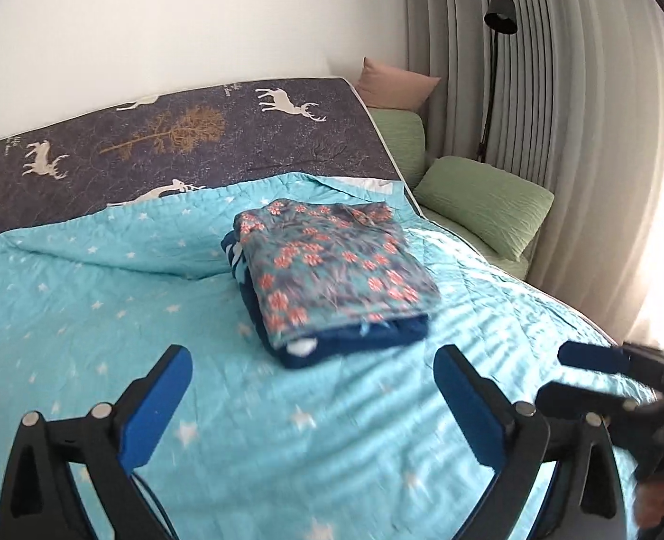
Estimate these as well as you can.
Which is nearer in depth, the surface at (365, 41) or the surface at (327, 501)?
surface at (327, 501)
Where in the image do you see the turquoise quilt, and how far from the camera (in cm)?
(87, 299), 45 centimetres
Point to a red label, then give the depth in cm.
Red label not found
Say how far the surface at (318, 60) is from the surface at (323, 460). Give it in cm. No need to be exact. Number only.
141
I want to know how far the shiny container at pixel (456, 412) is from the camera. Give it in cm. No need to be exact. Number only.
Not in the image
